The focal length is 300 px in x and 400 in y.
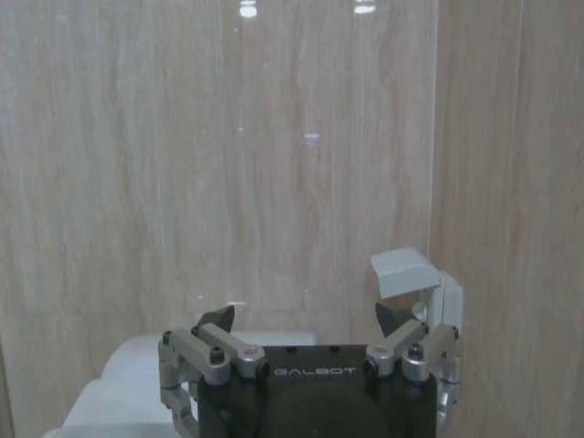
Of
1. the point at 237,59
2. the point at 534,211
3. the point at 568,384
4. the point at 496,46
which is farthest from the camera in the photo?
the point at 237,59

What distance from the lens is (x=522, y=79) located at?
408 millimetres

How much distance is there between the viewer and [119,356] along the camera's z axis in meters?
0.59

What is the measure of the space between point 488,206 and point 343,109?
1.067ft

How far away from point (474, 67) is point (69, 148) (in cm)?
85.8

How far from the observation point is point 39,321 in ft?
2.43

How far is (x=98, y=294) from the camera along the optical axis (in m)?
0.73

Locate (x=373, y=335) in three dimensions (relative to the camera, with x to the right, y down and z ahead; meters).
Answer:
(0.194, 0.211, 0.730)

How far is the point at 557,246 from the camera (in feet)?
1.16

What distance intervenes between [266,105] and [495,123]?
0.44 meters

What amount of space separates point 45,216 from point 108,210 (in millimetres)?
158

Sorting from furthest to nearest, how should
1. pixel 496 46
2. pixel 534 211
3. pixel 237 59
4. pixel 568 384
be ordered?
pixel 237 59 > pixel 496 46 > pixel 534 211 > pixel 568 384

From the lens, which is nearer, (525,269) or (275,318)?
(525,269)

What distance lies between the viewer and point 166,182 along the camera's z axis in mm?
689

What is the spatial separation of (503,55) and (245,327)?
645mm

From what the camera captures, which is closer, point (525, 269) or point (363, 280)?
point (525, 269)

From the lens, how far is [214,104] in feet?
2.19

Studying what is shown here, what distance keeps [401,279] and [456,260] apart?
0.12 metres

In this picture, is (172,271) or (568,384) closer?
(568,384)

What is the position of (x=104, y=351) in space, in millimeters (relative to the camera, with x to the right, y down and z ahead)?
(-482, 248, 744)

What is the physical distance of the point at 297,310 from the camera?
2.370 feet

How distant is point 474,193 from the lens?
0.52 meters

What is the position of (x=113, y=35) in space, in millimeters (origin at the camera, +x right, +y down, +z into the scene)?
(-403, -310, 657)
